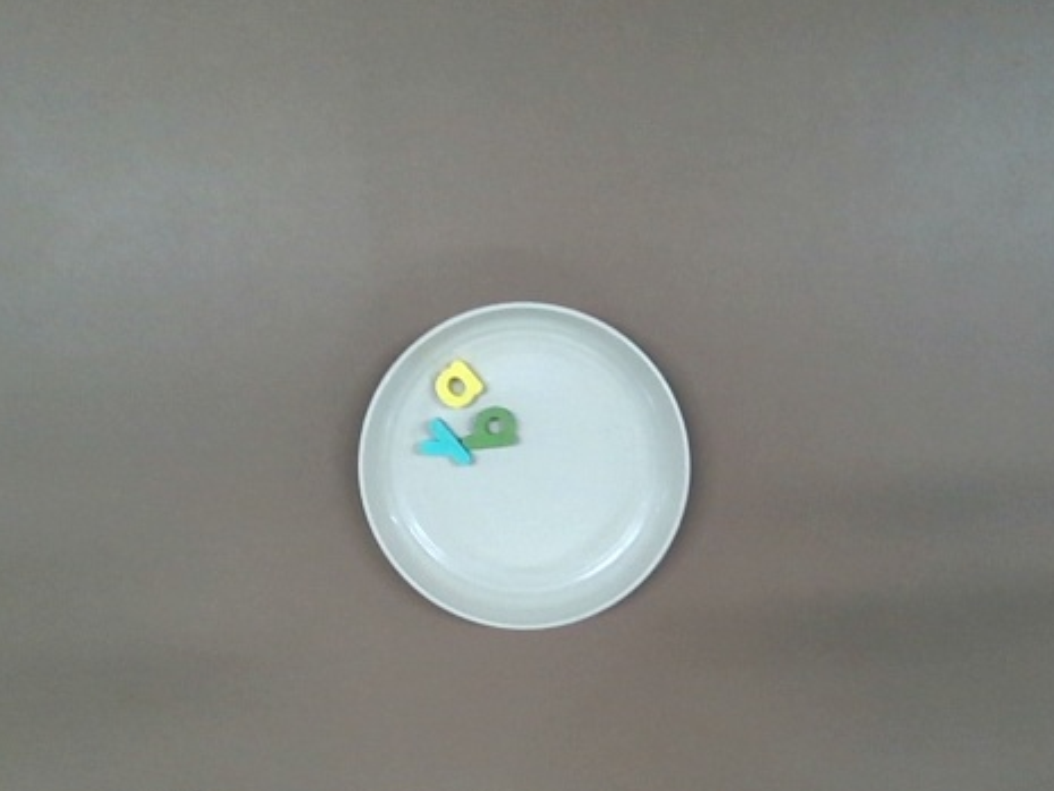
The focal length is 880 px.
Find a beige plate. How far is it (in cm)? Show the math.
Position in the image: (551, 531)
Opposite edges: (407, 349), (641, 583)
Apparent span = √((641 − 407)² + (583 − 349)²) = 331 px
True span ≈ 20.0 cm
Distance from the camera = focal length × true span / apparent span = 880 × 20.0 / 331 = 53.2 cm
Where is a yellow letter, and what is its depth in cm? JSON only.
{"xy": [456, 381], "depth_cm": 53.2}
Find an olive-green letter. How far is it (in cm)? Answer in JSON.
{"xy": [495, 427], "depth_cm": 53.9}
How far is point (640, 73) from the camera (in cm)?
49.9
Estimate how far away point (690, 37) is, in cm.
49.5
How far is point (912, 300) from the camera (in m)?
0.522
